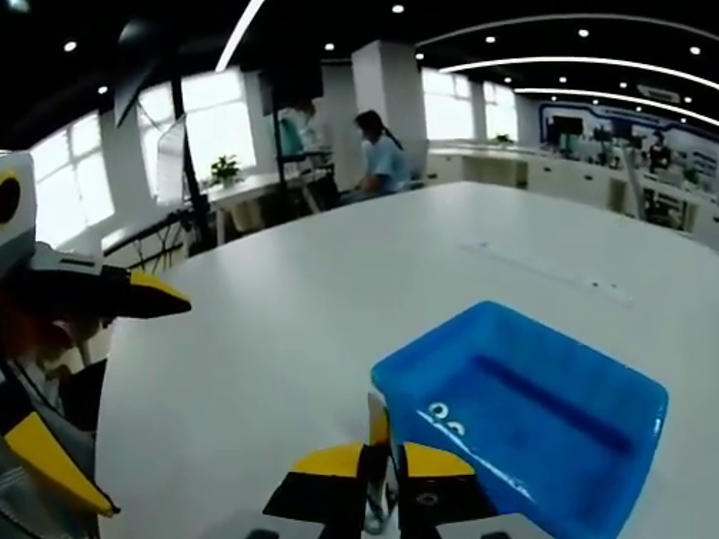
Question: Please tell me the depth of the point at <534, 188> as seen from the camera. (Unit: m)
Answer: Looks like 2.279 m.

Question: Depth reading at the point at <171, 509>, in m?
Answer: Roughly 0.127 m.

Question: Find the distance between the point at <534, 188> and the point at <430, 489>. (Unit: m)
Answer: That's roughly 2.798 m.

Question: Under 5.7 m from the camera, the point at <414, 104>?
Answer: Yep.

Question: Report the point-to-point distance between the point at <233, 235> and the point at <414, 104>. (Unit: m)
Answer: I'd say 2.787 m.

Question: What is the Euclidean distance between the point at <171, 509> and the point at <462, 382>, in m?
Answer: About 0.245 m, straight-line.

